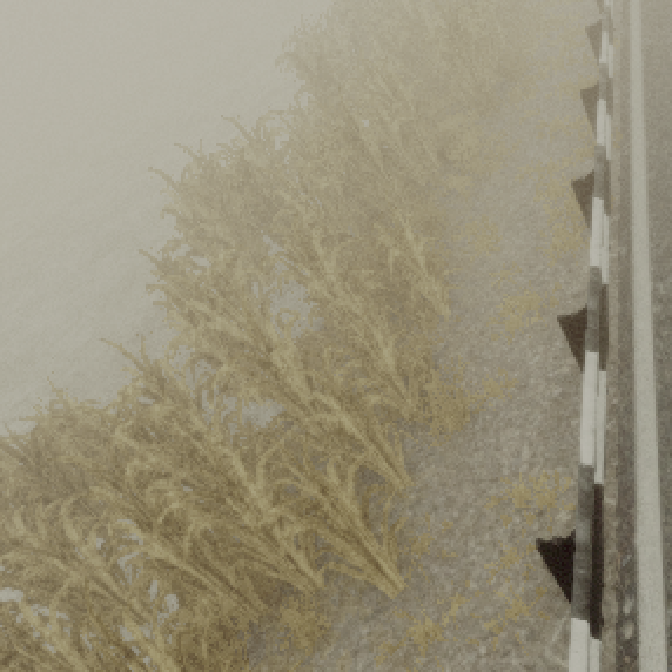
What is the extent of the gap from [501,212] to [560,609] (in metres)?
5.33

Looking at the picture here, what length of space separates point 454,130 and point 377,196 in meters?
1.64

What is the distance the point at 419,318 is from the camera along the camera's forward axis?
8.39 m

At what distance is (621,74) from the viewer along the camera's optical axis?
10.3 metres

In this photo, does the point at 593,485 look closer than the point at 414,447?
Yes

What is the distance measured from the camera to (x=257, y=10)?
31.0 m

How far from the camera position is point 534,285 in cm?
788

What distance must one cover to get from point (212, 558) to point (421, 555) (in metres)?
1.62

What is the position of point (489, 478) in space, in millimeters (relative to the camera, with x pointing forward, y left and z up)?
(6368, -1321, -1155)

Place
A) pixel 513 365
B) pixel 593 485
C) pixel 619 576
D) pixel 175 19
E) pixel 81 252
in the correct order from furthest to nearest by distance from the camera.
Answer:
pixel 175 19, pixel 81 252, pixel 513 365, pixel 619 576, pixel 593 485

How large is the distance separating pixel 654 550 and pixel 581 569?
3.49 ft

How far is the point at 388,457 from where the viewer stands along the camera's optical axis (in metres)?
6.56

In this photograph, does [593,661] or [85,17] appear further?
[85,17]

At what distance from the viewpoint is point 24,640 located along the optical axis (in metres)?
6.30

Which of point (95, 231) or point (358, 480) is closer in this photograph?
point (358, 480)

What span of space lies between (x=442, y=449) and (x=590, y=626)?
2.77 metres

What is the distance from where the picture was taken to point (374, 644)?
5847 millimetres

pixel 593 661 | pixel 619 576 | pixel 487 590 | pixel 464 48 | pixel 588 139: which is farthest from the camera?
pixel 464 48

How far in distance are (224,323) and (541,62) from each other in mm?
7421

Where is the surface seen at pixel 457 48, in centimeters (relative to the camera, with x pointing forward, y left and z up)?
(1107, -190, 449)

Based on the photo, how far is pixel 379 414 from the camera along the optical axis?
25.2 ft
